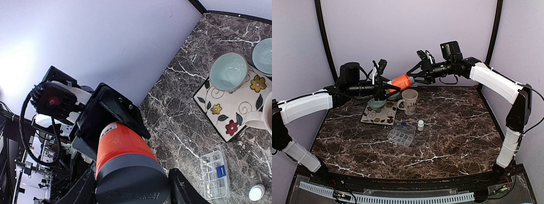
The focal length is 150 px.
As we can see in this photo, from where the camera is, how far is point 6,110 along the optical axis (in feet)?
2.021

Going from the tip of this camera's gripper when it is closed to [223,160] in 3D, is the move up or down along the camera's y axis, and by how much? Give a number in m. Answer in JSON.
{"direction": "down", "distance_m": 0.102}

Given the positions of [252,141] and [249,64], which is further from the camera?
[249,64]

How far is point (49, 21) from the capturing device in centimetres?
49.0

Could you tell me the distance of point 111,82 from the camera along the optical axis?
0.711m

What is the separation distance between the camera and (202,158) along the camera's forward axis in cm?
36.5

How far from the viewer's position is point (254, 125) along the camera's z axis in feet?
0.742

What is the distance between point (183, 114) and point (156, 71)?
316mm

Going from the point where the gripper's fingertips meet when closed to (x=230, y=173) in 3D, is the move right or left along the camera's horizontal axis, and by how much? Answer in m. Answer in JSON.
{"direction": "right", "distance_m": 0.251}

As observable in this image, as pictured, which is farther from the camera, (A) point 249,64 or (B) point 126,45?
(B) point 126,45

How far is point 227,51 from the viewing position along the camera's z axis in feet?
1.351

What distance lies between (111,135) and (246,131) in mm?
352

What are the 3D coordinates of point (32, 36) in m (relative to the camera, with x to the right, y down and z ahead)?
(-0.446, -0.290, 0.500)

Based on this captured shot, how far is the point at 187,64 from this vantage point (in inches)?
22.33

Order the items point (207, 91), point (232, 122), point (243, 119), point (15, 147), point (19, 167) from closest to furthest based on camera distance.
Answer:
point (243, 119) → point (232, 122) → point (207, 91) → point (19, 167) → point (15, 147)

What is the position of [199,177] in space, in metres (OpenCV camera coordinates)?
(0.195, 0.217, 0.350)

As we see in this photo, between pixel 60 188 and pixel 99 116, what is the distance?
12.731ft

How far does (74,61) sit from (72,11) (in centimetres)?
23.1

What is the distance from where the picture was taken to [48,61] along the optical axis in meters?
0.580

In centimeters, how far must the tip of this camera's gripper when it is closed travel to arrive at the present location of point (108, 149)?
2.9

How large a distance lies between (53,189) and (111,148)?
12.395 ft

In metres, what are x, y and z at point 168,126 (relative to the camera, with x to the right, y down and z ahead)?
(0.139, 0.091, 0.544)

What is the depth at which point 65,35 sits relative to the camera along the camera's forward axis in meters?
0.543

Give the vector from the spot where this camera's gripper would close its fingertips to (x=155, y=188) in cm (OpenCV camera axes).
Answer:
(1.5, 0.4, -1.1)

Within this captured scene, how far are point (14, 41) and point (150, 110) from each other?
0.731 m

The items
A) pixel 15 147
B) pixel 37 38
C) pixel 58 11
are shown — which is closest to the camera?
pixel 58 11

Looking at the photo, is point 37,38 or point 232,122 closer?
point 232,122
